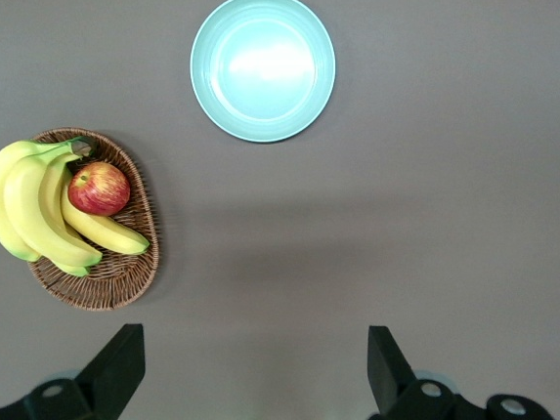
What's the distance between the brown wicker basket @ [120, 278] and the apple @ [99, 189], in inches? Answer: about 6.1 inches
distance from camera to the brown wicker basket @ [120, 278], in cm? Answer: about 58.2 centimeters
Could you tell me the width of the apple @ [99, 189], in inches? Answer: about 3.1 inches
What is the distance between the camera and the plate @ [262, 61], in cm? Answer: about 52.7 centimeters
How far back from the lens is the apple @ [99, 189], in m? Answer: about 0.511 meters
